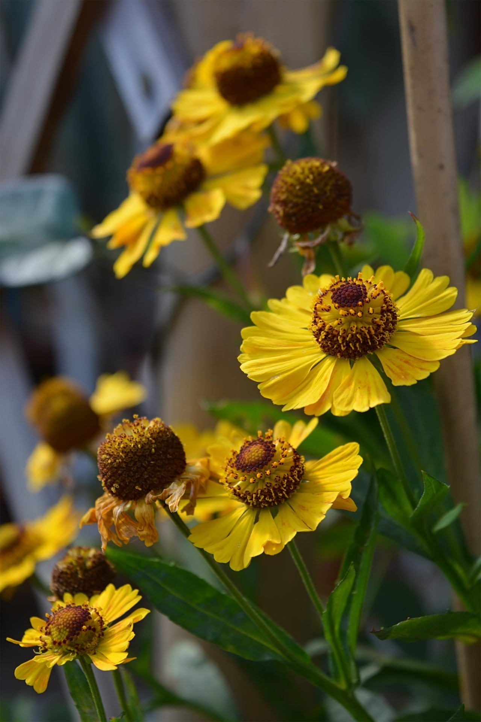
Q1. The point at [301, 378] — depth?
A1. 22.0 centimetres

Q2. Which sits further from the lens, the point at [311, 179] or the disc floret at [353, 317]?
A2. the point at [311, 179]

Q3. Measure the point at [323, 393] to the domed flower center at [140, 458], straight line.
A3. 3.9 centimetres

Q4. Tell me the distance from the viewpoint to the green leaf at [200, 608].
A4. 23.6 centimetres

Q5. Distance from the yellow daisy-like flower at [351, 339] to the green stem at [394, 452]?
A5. 2.5 centimetres

